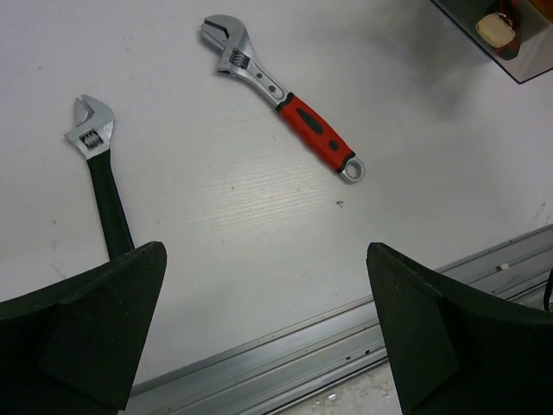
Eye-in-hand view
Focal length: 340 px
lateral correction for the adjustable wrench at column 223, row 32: left
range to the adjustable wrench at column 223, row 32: 0.37 meters
